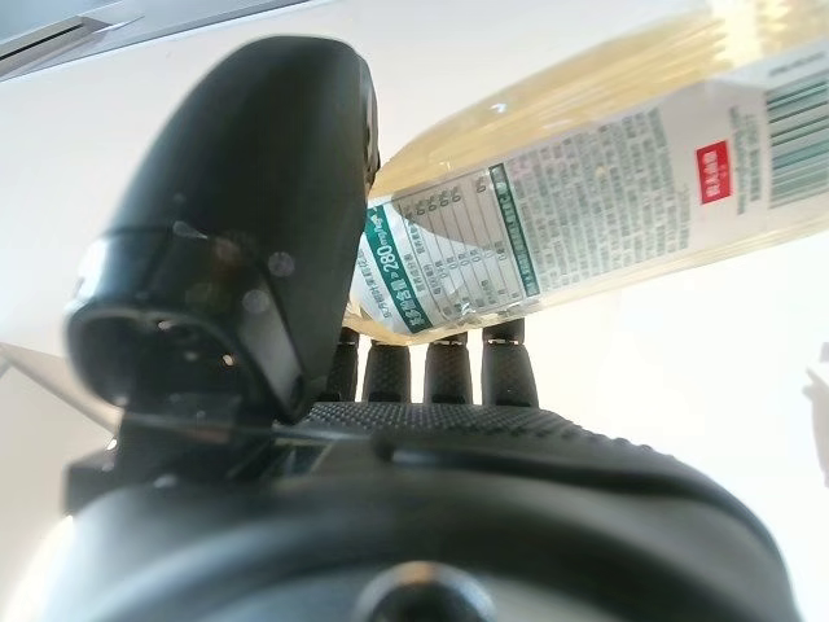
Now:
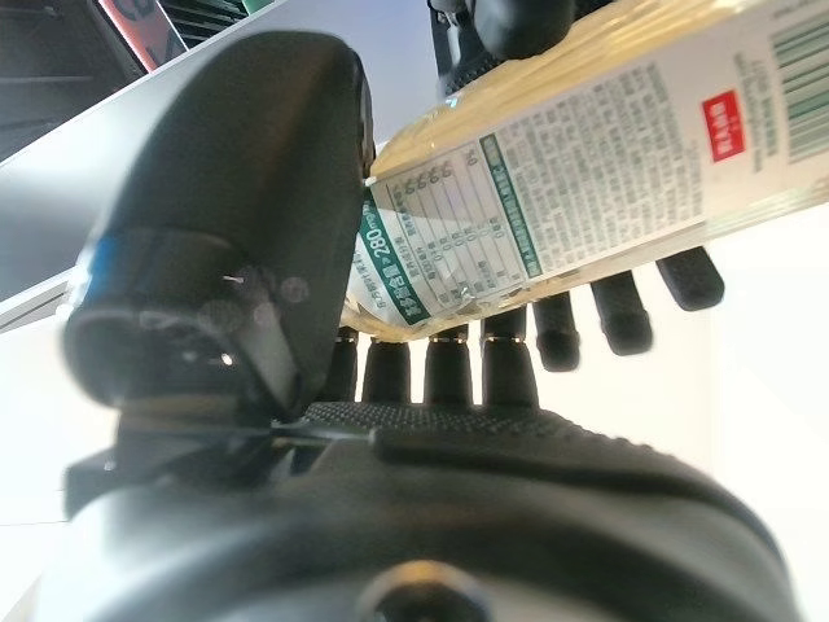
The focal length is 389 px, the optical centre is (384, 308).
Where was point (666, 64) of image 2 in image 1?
moved
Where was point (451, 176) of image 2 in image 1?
moved
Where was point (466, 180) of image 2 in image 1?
moved
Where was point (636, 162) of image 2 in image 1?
moved
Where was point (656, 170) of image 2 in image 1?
moved
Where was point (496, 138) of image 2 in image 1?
moved
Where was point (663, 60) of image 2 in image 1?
moved
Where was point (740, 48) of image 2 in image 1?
moved
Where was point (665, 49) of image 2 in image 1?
moved
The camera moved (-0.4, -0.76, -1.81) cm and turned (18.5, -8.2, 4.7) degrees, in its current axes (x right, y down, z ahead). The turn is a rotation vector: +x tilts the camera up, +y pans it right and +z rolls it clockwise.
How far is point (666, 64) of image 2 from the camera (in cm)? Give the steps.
Same point in image 1: it moved, so can't triangulate
Estimated depth ≈ 7.3 cm
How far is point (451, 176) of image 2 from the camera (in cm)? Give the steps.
Same point in image 1: it moved, so can't triangulate
Estimated depth ≈ 8.5 cm
